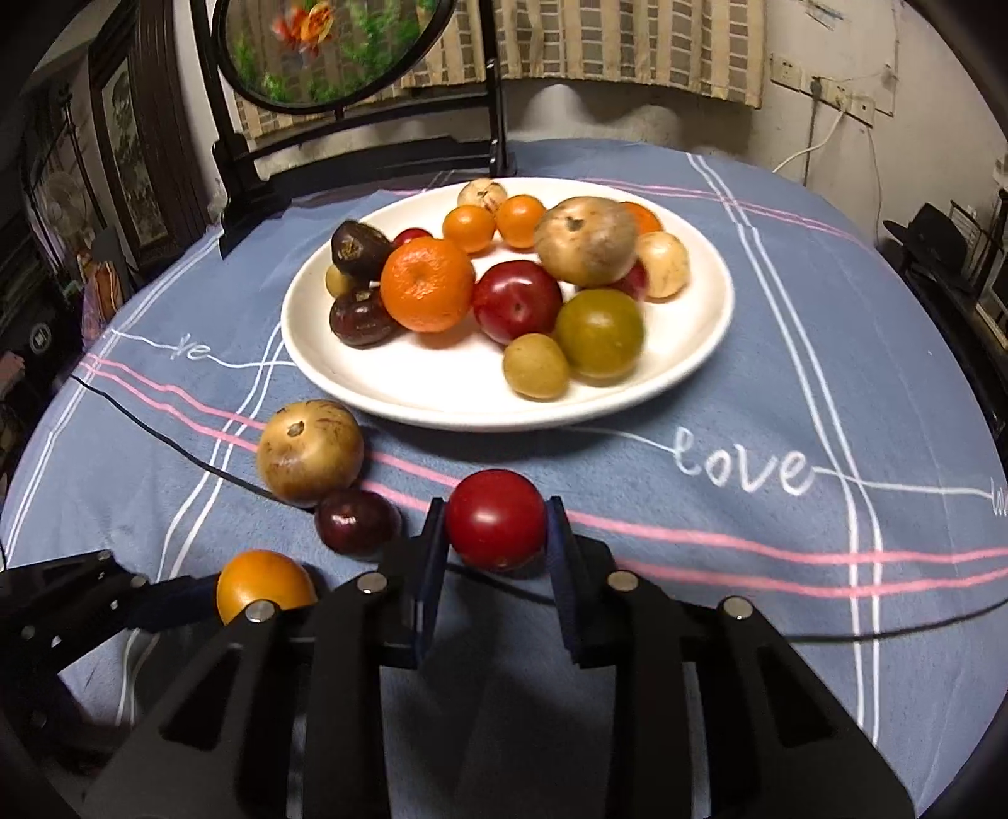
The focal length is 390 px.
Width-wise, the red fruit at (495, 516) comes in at 3.0 cm.
